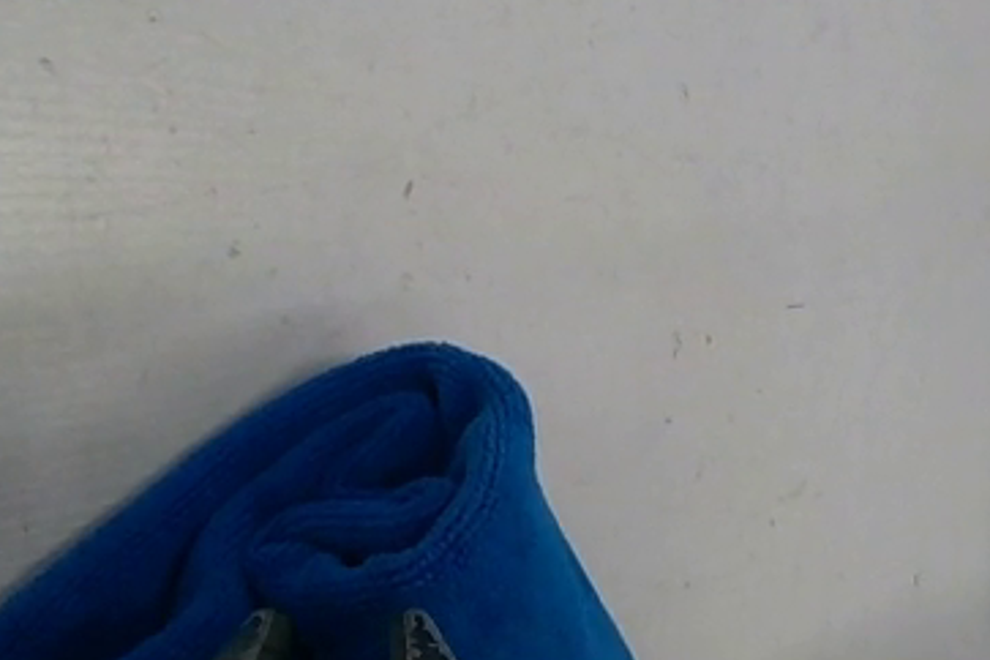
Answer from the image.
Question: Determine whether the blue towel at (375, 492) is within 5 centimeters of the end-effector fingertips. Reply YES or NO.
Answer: YES

